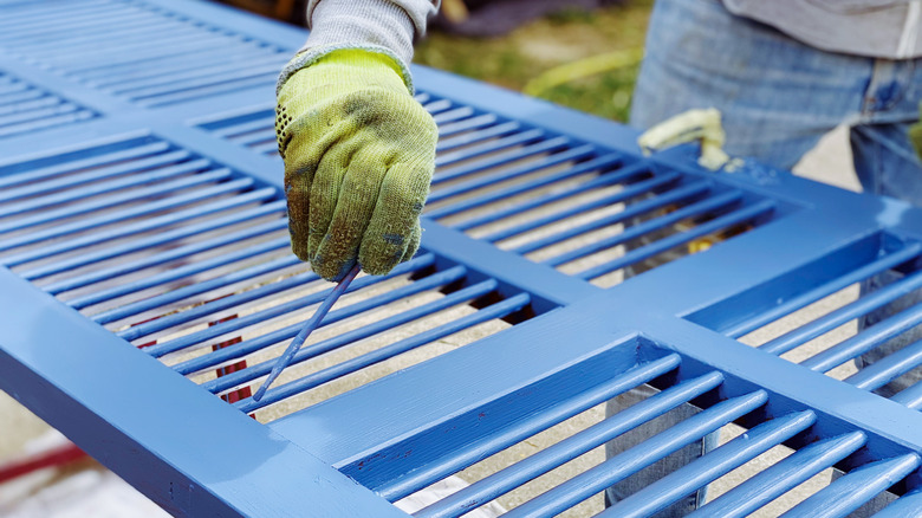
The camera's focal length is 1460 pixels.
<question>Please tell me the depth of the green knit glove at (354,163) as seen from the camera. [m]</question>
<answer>Close to 0.947 meters.</answer>
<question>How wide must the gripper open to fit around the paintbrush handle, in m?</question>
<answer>That'd be about 0.007 meters.</answer>
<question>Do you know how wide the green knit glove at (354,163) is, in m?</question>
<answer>It measures about 0.098 meters.</answer>
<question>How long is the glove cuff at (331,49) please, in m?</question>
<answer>Around 0.084 meters long.</answer>
